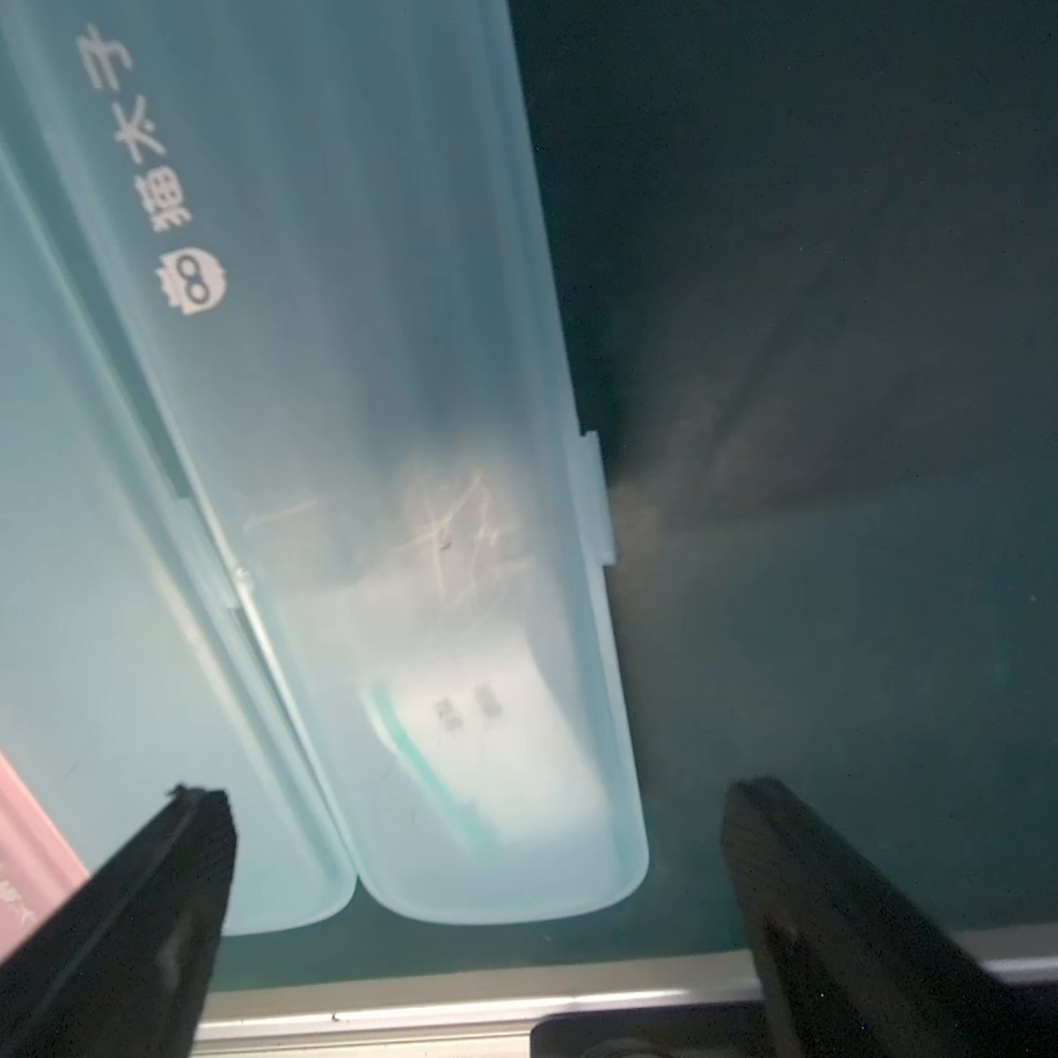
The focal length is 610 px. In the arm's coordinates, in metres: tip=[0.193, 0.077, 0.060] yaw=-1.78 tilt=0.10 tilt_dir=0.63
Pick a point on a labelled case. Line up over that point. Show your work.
Labelled case: at (281, 113)
Where the gripper would land: (502, 672)
Gap right in the picture ≈ -0.038 m
Gap up in the picture ≈ 0.098 m
Picture right, in the arm's axes = (cos(yaw), sin(yaw)) = (cos(-1.78), sin(-1.78)) = (-0.208, -0.978)
Picture up, in the arm's axes = (-sin(yaw), cos(yaw)) = (0.978, -0.208)
Move = gap right × picture right + gap up × picture up = -0.038 × (-0.208, -0.978) + 0.098 × (0.978, -0.208) = (0.104, 0.017) m
New position = tip + move = (0.193, 0.077) + (0.104, 0.017) = (0.297, 0.094) m
Distance to move = √(0.104² + 0.017²) = 0.105 m
Lined up before moving (within 0.02 m)? 0.105 ≥ 0.02, so no
